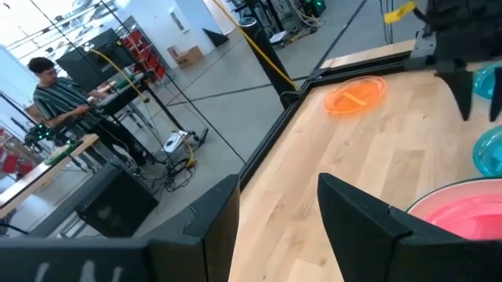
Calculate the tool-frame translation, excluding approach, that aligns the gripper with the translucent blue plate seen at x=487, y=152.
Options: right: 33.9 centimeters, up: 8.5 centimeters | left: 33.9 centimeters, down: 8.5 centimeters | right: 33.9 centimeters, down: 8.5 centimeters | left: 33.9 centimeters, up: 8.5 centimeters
right: 33.9 centimeters, down: 8.5 centimeters
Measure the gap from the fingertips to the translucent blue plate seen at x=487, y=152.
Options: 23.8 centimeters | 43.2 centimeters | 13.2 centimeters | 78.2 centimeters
43.2 centimeters
